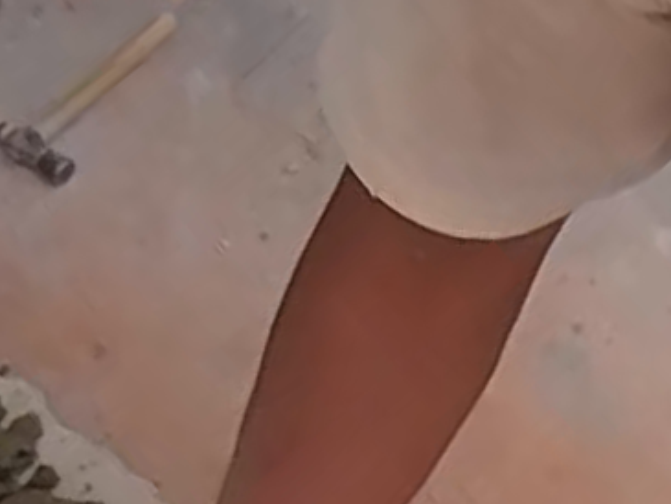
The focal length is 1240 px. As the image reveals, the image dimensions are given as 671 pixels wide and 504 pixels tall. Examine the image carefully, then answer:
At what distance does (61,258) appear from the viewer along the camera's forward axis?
1545 millimetres

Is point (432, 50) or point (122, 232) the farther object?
point (122, 232)

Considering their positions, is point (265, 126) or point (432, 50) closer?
point (432, 50)

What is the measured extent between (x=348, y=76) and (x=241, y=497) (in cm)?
18.3

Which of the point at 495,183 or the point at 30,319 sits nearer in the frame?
the point at 495,183

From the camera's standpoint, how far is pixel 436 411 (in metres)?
0.484

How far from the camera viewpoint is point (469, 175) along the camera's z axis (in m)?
0.378

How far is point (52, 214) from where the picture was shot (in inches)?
62.57

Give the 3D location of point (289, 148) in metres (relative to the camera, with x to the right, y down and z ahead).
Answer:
(-0.059, -0.134, 1.605)

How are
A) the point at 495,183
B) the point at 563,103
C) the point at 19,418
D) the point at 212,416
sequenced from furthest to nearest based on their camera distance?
the point at 212,416 > the point at 19,418 > the point at 495,183 > the point at 563,103

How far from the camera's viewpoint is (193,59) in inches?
67.41

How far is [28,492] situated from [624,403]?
854mm

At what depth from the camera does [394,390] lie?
18.60 inches

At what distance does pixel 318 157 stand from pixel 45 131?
0.380 m

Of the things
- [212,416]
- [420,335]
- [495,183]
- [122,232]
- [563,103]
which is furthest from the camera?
[122,232]

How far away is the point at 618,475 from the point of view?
1.469 meters

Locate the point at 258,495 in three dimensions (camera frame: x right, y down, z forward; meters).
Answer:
(-0.030, 0.095, 0.484)

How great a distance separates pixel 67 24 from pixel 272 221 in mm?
481

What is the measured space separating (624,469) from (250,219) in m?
0.546

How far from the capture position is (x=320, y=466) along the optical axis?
0.478 meters

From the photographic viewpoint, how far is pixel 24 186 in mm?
1623

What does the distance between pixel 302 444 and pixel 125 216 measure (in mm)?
1131

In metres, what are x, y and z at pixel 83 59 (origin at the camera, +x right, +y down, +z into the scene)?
(-0.351, -0.268, 1.734)
